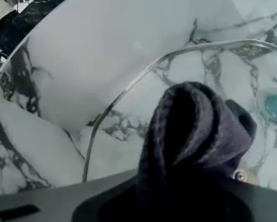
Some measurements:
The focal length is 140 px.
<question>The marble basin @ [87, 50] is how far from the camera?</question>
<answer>6.7 inches</answer>
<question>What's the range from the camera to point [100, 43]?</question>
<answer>6.8 inches</answer>
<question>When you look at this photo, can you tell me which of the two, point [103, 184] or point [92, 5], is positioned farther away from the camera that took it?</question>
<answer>point [92, 5]</answer>
